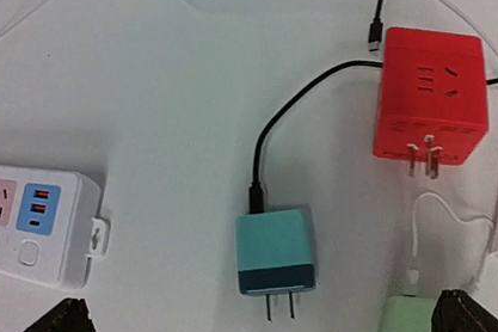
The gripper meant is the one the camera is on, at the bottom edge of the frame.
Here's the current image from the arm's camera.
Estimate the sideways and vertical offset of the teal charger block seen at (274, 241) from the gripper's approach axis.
0.007 m right and 0.067 m down.
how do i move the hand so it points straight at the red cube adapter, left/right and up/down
0.089 m right and 0.006 m up.
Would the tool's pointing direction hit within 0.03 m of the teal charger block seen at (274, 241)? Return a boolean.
False
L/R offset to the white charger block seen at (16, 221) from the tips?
0.166 m left.
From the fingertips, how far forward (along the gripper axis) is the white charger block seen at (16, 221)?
Roughly 0.124 m.
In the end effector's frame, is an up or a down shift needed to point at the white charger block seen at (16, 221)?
Down.
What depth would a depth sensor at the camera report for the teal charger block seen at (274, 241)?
Roughly 0.214 m.
